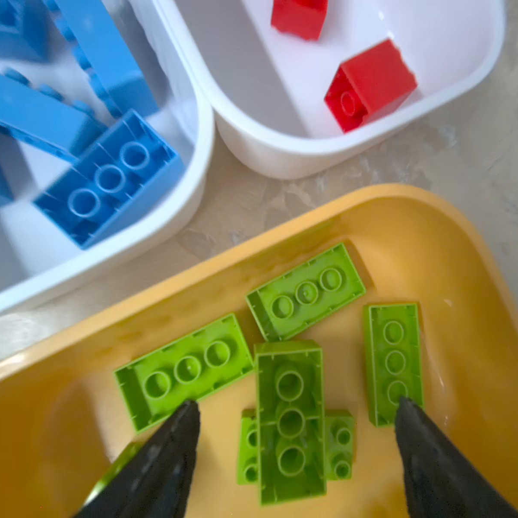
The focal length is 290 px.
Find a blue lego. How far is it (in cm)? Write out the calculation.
Position in the image: (82, 18)
Endpoints: (81, 66), (123, 41)
Apparent size = √((123 − 81)² + (66 − 41)²) = 49 px
True size ≈ 2.4 cm
Depth = focal length × true size / apparent size = 290 × 2.4 / 49 = 14.2 cm
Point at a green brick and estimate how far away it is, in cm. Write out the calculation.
Position in the image: (320, 286)
Endpoints: (257, 322), (355, 268)
Apparent size = √((355 − 257)² + (322 − 268)²) = 112 px
True size ≈ 6.4 cm
Depth = focal length × true size / apparent size = 290 × 6.4 / 112 = 16.6 cm
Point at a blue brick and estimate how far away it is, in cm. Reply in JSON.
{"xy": [127, 169], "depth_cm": 14.8}
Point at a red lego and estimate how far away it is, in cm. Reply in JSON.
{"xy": [372, 85], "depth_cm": 16.4}
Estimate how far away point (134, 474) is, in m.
0.065
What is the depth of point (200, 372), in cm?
15.5
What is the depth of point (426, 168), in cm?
20.6
